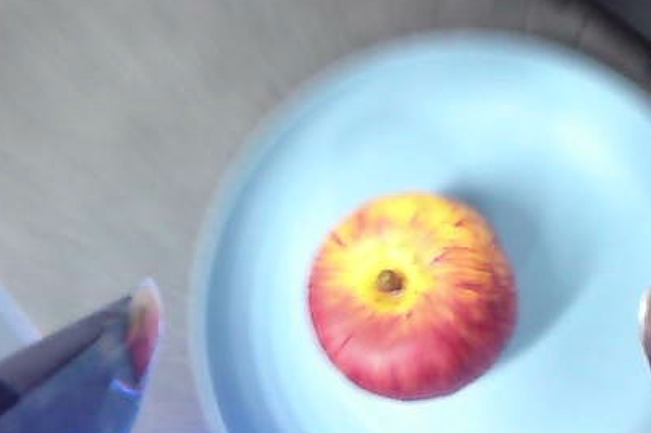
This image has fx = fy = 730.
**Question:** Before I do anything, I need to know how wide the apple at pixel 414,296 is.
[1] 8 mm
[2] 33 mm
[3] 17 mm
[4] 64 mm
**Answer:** [4]

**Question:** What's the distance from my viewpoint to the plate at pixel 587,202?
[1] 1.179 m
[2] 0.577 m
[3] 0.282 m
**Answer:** [3]

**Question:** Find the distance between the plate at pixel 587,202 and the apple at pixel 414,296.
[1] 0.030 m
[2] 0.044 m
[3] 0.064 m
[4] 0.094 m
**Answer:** [4]

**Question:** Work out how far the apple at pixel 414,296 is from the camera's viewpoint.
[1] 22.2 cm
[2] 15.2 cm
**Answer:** [1]

